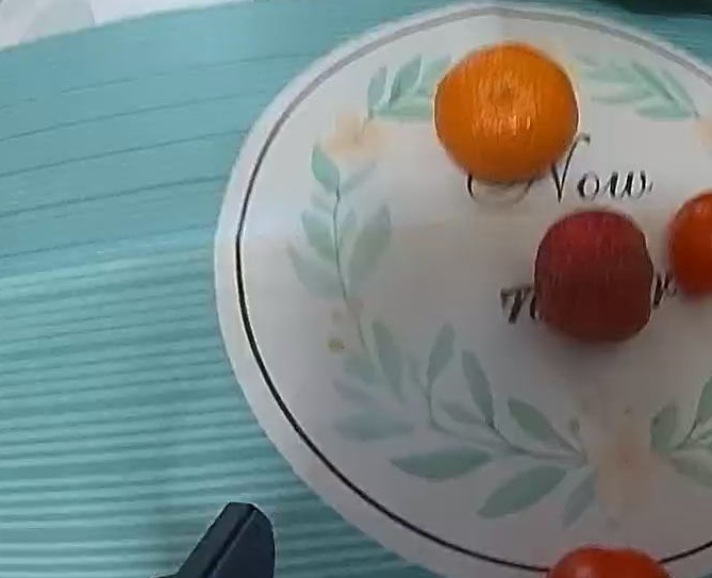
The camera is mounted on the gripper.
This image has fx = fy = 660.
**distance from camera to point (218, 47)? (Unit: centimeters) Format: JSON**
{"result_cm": 22.2}

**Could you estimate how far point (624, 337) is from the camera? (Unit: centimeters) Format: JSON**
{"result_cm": 15.3}

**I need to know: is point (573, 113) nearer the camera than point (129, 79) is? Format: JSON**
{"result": true}

